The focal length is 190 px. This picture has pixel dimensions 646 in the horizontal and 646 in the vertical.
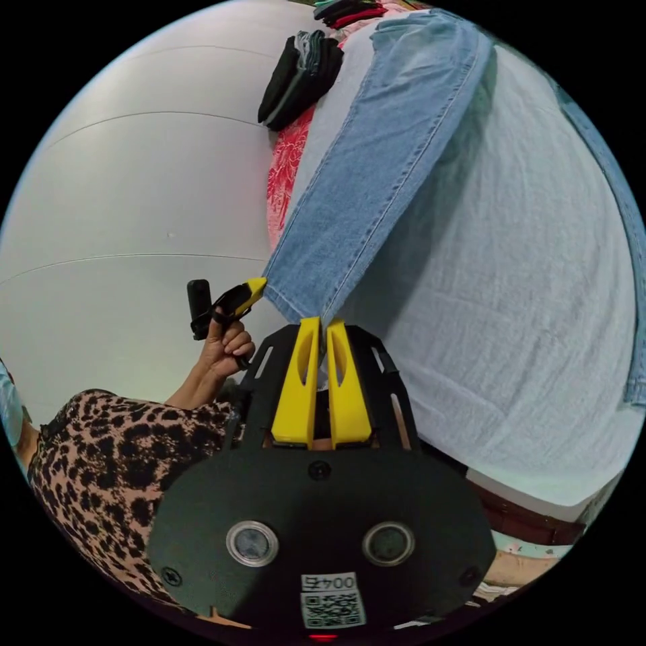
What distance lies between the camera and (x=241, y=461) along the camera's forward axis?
0.045 meters

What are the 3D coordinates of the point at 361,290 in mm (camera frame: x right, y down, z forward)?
(39, -40, 184)

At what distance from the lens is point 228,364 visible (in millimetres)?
272

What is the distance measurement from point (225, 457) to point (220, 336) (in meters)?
0.244

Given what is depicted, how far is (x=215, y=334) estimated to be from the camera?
9.80 inches

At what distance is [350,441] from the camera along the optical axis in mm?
59

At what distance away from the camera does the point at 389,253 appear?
162mm

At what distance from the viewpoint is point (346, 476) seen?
0.142 ft

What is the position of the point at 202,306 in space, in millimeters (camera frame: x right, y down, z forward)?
(-191, -38, 262)

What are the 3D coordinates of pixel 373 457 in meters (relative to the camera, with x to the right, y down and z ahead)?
(0.015, 0.038, 0.047)

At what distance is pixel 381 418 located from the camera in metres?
0.064

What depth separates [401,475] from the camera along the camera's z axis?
0.042 meters

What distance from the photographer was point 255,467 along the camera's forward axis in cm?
4.4
